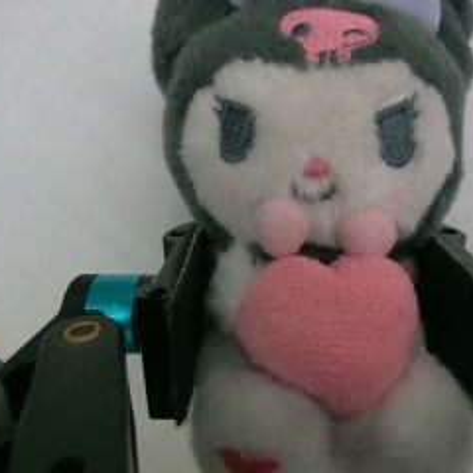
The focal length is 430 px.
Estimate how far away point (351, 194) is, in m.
0.074
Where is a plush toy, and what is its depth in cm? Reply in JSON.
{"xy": [314, 87], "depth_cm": 7.2}
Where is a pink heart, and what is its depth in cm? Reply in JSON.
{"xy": [326, 328], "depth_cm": 6.8}
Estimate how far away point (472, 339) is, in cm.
7.6
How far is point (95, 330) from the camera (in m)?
0.067
